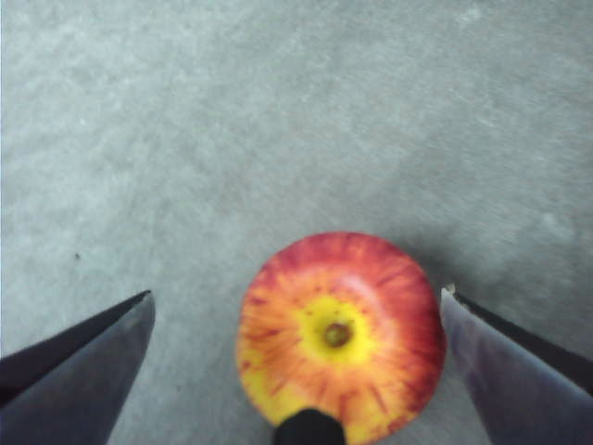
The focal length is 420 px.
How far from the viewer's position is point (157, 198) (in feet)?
0.770

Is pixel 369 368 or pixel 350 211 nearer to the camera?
pixel 369 368

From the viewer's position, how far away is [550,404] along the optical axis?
3.41 inches

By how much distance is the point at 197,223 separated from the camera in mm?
222

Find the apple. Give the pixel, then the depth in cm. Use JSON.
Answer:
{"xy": [339, 334], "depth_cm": 12.6}

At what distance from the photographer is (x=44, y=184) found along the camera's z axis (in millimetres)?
259

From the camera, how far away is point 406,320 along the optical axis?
0.406 feet

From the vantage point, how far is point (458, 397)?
0.164 m

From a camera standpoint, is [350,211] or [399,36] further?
[399,36]

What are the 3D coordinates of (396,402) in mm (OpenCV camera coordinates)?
(26, 52, 120)

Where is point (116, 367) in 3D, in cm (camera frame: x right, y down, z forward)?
(-4.7, 3.6, 10.5)

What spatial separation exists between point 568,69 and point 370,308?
17.1 centimetres

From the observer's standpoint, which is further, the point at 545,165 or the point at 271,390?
the point at 545,165

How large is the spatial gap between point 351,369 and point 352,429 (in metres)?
0.016

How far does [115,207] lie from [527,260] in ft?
0.697

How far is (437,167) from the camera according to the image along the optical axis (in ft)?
0.665

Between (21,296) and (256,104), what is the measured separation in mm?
168

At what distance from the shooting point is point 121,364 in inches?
4.22
